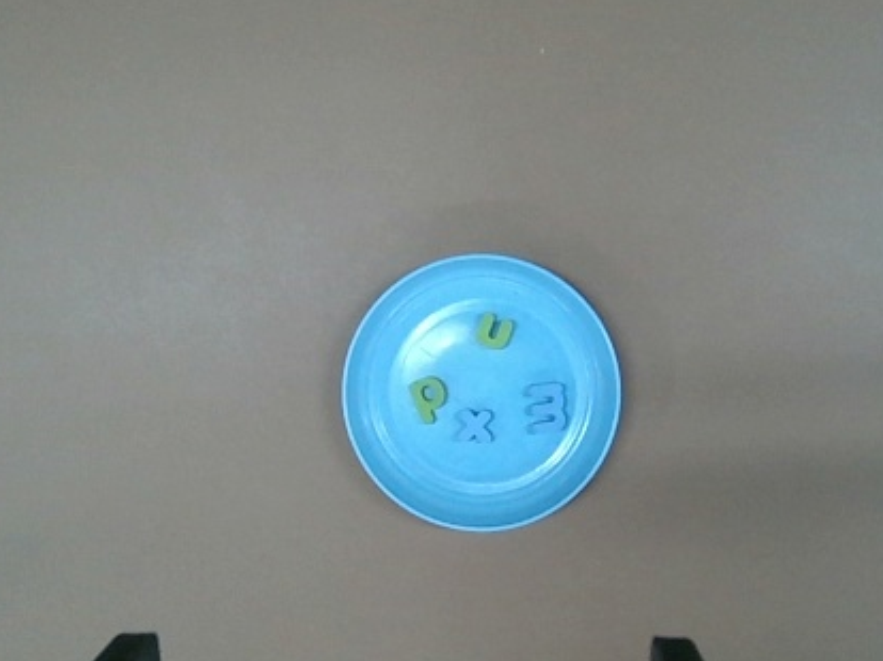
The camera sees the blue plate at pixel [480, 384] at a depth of 614 mm.
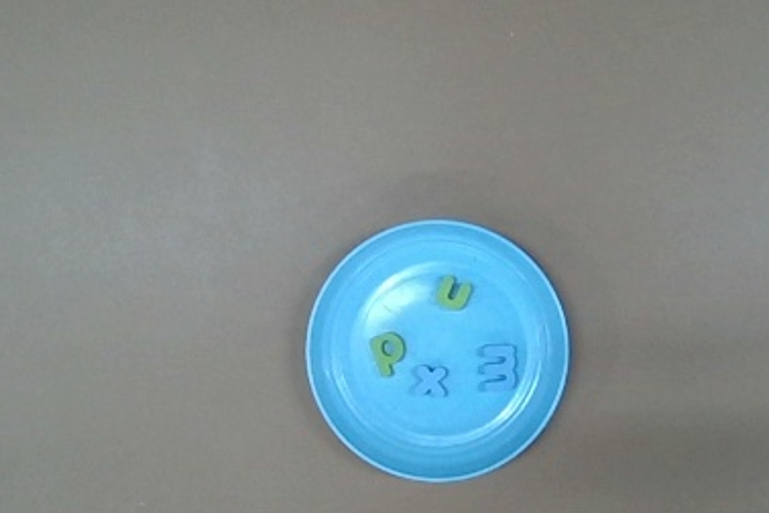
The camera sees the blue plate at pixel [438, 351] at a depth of 620 mm.
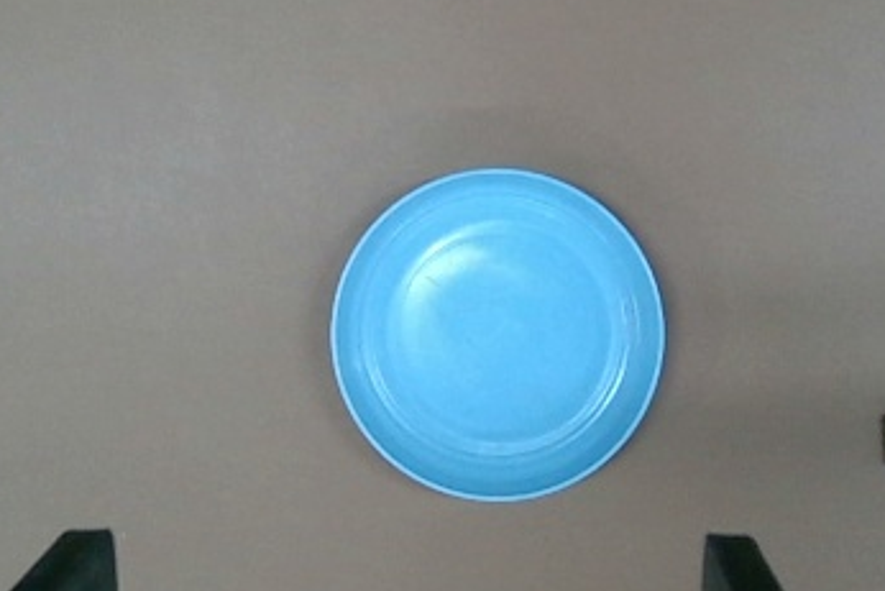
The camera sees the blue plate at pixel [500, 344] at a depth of 614 mm.
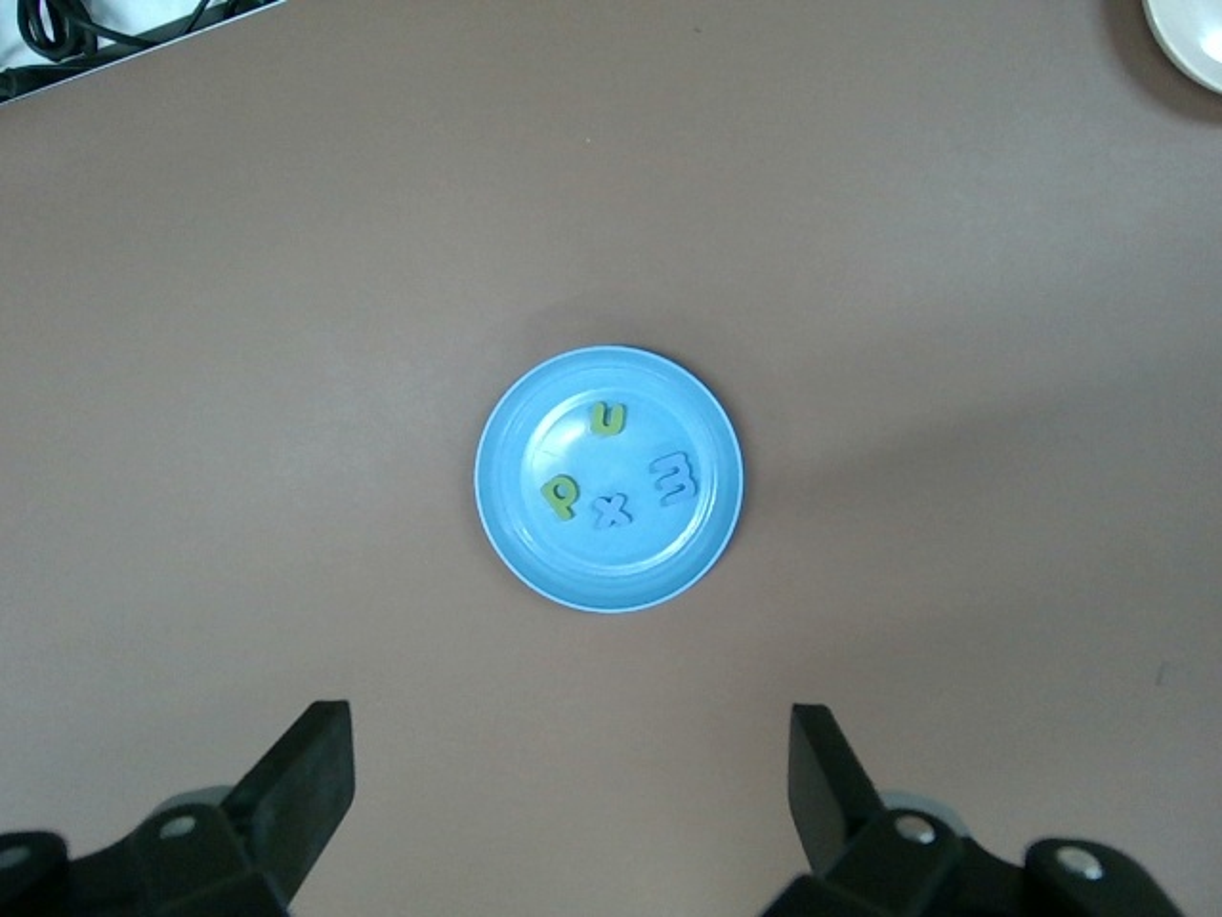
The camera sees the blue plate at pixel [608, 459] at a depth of 570 mm.
